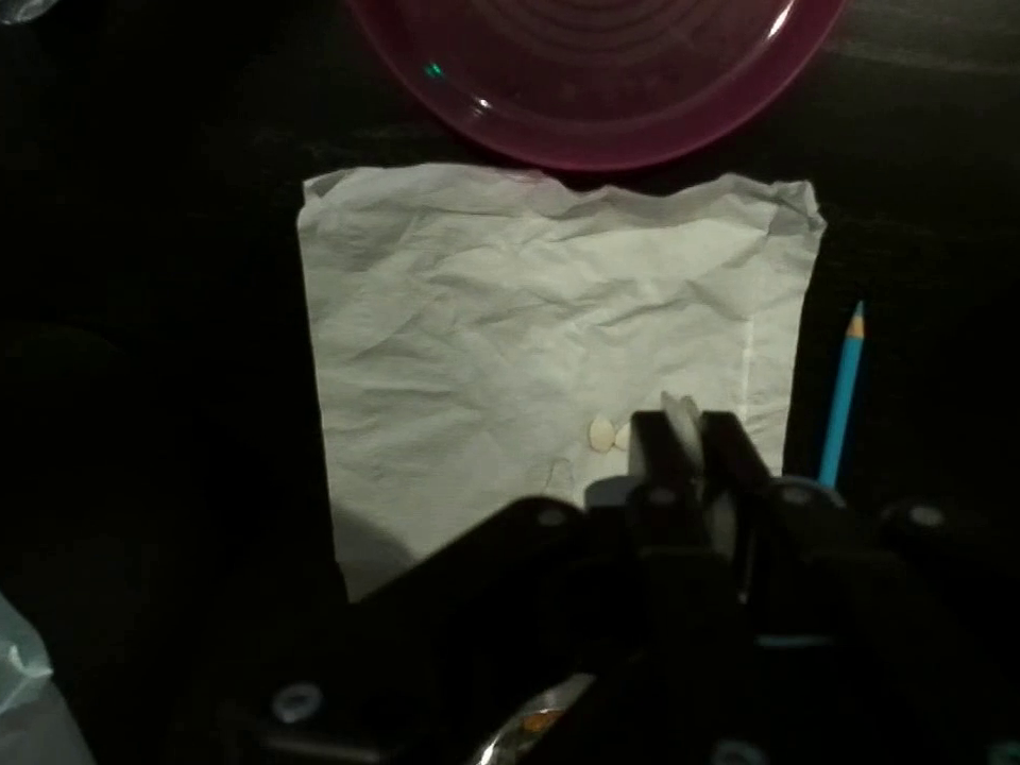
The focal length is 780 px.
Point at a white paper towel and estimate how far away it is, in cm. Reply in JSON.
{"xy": [525, 301], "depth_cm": 32.0}
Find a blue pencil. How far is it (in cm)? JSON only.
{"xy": [851, 357], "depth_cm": 32.3}
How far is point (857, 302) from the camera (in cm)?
32.0
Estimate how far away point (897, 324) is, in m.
0.323
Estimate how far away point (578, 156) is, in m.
0.286
